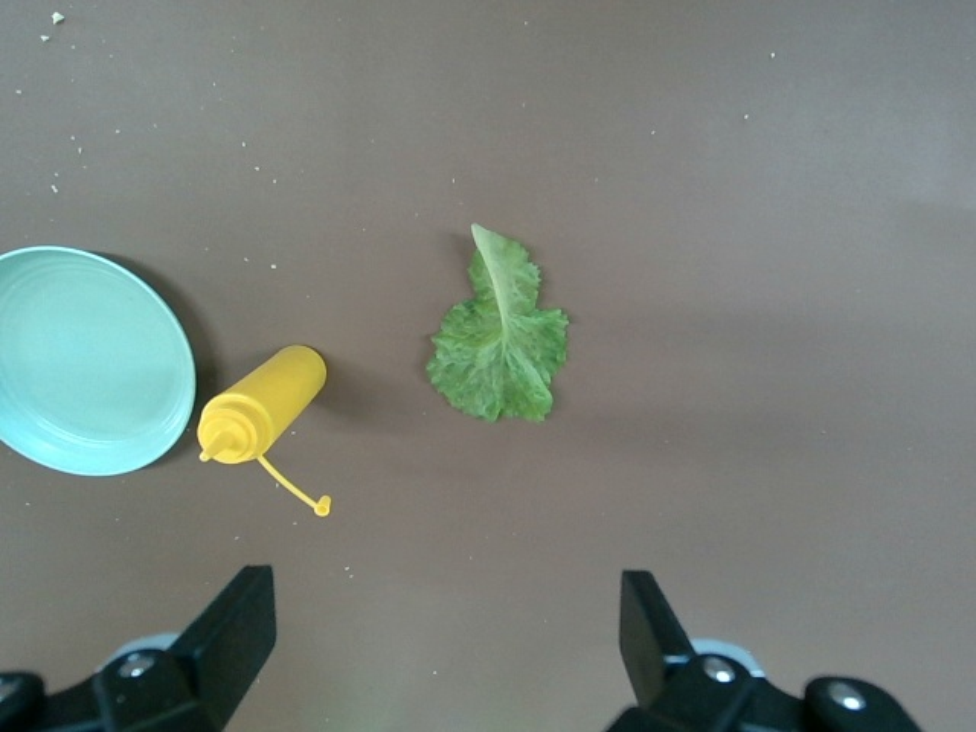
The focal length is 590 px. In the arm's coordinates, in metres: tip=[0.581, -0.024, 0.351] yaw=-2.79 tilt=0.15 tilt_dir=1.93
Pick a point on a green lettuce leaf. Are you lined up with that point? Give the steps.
Green lettuce leaf: at (499, 346)
Spot straight below the gripper: (473, 332)
Error right in the image ≈ 0.022 m
Error up in the image ≈ -0.010 m
Image right, in the arm's axes = (cos(yaw), sin(yaw)) = (cos(-2.79), sin(-2.79)) = (-0.939, -0.344)
Image up, in the arm's axes = (-sin(yaw), cos(yaw)) = (0.344, -0.939)
Move = error right · image right + error up · image up = 0.022 · (-0.939, -0.344) + (-0.010) · (0.344, -0.939) = (-0.024, 0.002) m
New position = tip + move = (0.581, -0.024) + (-0.024, 0.002) = (0.557, -0.022) m
Distance to move = √((-0.024)² + 0.002²) = 0.024 m
Lined up (within 0.02 m)? 0.024 ≥ 0.02, so no
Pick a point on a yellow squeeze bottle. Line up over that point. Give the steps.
Yellow squeeze bottle: at (246, 418)
Spot straight below the gripper: (473, 332)
Error right in the image ≈ -0.140 m
Error up in the image ≈ -0.025 m
Image right, in the arm's axes = (cos(yaw), sin(yaw)) = (cos(-2.79), sin(-2.79)) = (-0.939, -0.344)
Image up, in the arm's axes = (-sin(yaw), cos(yaw)) = (0.344, -0.939)
Move = error right · image right + error up · image up = -0.140 · (-0.939, -0.344) + (-0.025) · (0.344, -0.939) = (0.123, 0.072) m
New position = tip + move = (0.581, -0.024) + (0.123, 0.072) = (0.704, 0.048) m
Distance to move = √(0.123² + 0.072²) = 0.143 m
Lined up before moving (within 0.02 m)? 0.143 ≥ 0.02, so no
